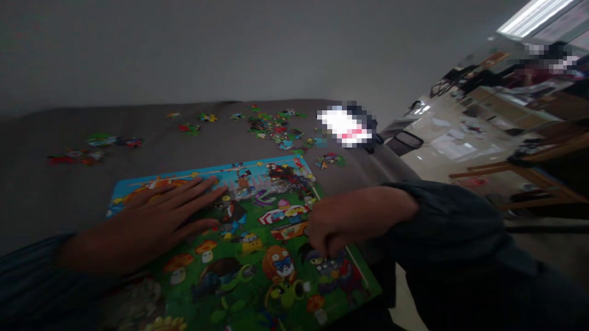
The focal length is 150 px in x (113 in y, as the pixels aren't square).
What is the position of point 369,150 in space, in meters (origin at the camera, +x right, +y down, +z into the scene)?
(0.172, -0.052, 0.357)

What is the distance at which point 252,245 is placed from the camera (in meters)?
0.20

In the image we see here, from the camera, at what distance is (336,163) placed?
322mm

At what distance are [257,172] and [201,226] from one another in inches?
5.14

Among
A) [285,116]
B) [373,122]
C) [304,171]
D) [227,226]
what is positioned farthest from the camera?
[285,116]

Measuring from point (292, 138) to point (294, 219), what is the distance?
0.745 feet

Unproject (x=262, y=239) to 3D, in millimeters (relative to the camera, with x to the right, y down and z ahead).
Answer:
(-51, 136, 204)

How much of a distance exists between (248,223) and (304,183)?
123 millimetres

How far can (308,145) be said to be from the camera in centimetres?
33.9

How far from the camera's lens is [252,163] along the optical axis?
11.10 inches

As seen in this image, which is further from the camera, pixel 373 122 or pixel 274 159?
pixel 373 122

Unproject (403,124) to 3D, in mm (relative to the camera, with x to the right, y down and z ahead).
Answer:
(879, -471, 1238)

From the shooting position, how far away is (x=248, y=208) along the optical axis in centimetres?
22.9

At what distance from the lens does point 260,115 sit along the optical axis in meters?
0.38

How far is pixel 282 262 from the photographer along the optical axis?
0.624ft

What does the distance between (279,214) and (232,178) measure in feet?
0.38

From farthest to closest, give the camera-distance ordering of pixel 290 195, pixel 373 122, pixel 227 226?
pixel 373 122, pixel 290 195, pixel 227 226

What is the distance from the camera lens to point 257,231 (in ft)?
0.69

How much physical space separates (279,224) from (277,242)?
31mm

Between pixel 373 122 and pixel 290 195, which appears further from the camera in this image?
pixel 373 122

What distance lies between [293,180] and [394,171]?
24.3 cm

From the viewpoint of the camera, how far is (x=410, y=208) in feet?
0.46
